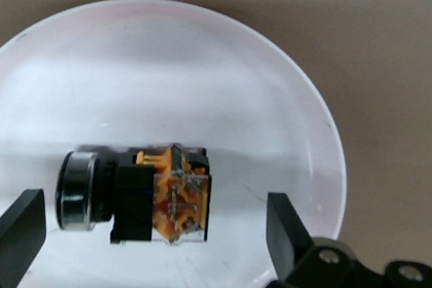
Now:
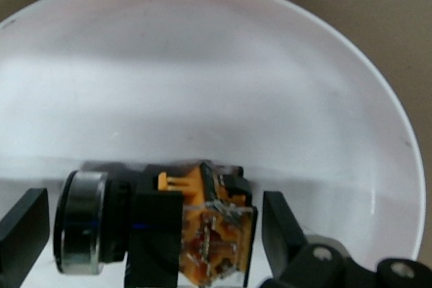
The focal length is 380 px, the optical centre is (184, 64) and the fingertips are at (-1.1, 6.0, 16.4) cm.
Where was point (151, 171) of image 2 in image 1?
[132, 151]
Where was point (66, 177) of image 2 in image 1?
[64, 156]
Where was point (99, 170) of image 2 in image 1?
[90, 151]
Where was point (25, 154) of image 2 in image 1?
[33, 139]
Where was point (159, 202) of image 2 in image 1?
[136, 173]
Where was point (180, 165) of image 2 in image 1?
[155, 147]
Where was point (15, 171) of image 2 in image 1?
[24, 152]
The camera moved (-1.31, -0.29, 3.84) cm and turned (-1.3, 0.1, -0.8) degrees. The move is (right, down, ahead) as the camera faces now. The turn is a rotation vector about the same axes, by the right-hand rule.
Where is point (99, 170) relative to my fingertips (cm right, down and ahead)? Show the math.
Same point in image 1: (90, 151)
Lens distortion: small
Without the rotation = (90, 151) rotated by (1.3, -0.1, 0.8) degrees = (89, 141)
Parallax in y = 141 - 170 = -29 px
Pixels from centre = 141 - 64 = 77 px
Depth = (focal length × move down - pixels from centre × move ahead) / parallax = (380 × (-0.29) - 77 × 3.84) / (-29) = (-110.2 - 295.68) / (-29) = -405.88 / (-29) = 14.0 cm
Right of the camera = (x - centre x) × depth / focal length = (99 - 184) × 14.0 / 380 = -3.1 cm
Down from the camera = (y - centre y) × depth / focal length = (170 - 64) × 14.0 / 380 = 3.9 cm
Offset = (right, down, depth) - fingertips = (-3.1, 3.9, 14.0) - (-1.1, 6.0, 16.4) = (-2.0, -2.1, -2.4) cm
Between the fingers? no
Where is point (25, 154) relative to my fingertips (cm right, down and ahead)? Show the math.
Same point in image 1: (33, 139)
Lens distortion: small
Without the rotation = (33, 139) rotated by (1.3, -0.1, 0.8) degrees = (32, 128)
Parallax in y = 128 - 154 = -26 px
Pixels from centre = 128 - 64 = 64 px
Depth = (focal length × move down - pixels from centre × move ahead) / parallax = (380 × (-0.29) - 64 × 3.84) / (-26) = (-110.2 - 245.76) / (-26) = -355.96 / (-26) = 13.7 cm
Right of the camera = (x - centre x) × depth / focal length = (25 - 184) × 13.7 / 380 = -5.7 cm
Down from the camera = (y - centre y) × depth / focal length = (154 - 64) × 13.7 / 380 = 3.2 cm
Offset = (right, down, depth) - fingertips = (-5.7, 3.2, 13.7) - (-1.1, 6.0, 16.4) = (-4.6, -2.8, -2.7) cm
Between the fingers? no
